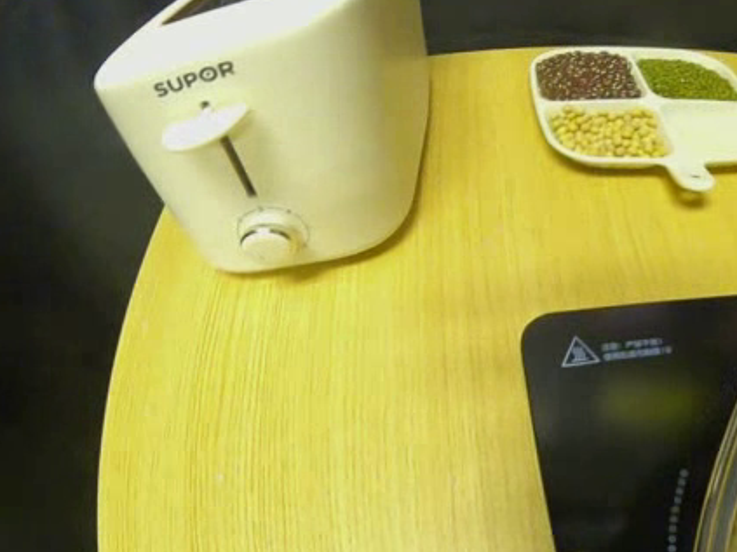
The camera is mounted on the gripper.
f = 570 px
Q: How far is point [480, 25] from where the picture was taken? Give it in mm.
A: 465
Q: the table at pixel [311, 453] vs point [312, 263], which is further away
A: point [312, 263]
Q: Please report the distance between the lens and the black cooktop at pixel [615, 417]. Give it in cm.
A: 17.1
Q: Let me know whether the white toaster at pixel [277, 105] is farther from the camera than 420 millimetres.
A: no
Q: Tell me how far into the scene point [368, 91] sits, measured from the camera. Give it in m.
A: 0.230
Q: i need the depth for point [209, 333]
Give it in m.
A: 0.293
